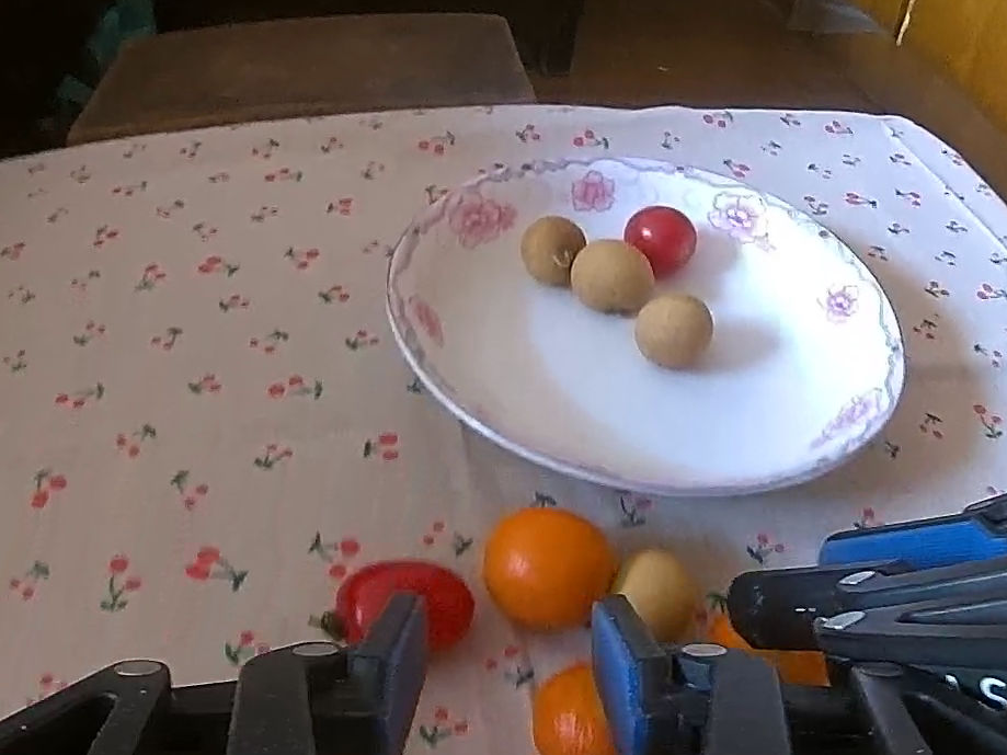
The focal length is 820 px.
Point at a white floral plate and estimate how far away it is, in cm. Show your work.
Position in the image: (800, 378)
Endpoints: (390, 262), (901, 389)
Apparent span = √((901 - 390)² + (389 - 262)²) = 527 px
Actual span ≈ 17.8 cm
Depth = focal length · actual span / apparent span = 820 · 17.8 / 527 = 27.7 cm
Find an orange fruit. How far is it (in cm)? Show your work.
Position in the image: (550, 565)
Endpoints: (514, 620), (577, 516)
Apparent span = √((577 - 514)² + (620 - 516)²) = 122 px
Actual span ≈ 3.2 cm
Depth = focal length · actual span / apparent span = 820 · 3.2 / 122 = 21.5 cm
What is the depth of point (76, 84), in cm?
64.2
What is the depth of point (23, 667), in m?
0.193
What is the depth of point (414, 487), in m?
0.253
